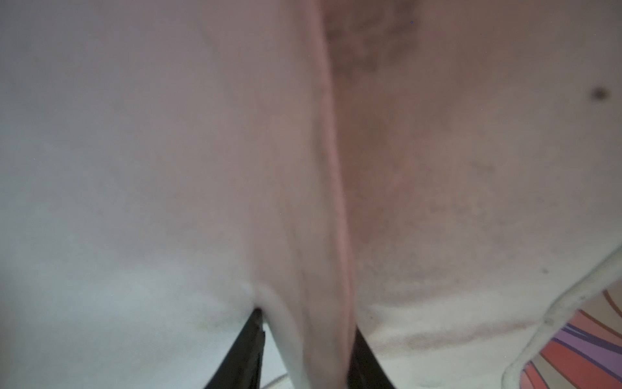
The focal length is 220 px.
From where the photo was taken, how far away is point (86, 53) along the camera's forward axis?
0.045 meters

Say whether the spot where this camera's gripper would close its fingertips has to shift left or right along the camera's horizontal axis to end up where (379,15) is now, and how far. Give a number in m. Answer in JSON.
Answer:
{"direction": "right", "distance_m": 0.016}

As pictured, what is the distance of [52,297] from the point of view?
0.237 ft

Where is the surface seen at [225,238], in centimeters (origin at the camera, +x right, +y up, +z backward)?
(-2.5, -1.4, -7.3)

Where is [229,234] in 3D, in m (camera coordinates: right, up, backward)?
(-0.024, -0.012, -0.072)

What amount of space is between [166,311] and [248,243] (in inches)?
1.82

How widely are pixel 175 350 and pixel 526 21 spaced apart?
0.160 meters

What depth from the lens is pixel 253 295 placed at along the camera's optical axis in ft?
0.292

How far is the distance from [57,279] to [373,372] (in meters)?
0.101

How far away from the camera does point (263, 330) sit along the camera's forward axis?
9.1cm

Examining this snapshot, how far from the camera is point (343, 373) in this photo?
8.2cm

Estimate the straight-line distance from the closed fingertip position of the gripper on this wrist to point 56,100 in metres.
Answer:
0.101

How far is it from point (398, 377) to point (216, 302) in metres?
0.131

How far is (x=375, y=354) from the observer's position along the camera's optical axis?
0.395 feet

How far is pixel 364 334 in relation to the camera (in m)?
0.109

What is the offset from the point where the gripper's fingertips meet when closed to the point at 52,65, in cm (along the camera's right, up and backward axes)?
(-5.3, 7.6, 5.0)

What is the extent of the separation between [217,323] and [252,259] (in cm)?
3.9

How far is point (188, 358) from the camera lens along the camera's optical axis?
0.106m

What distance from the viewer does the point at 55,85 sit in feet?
0.153

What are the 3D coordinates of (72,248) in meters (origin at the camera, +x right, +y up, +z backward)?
(-0.069, -0.015, -0.065)
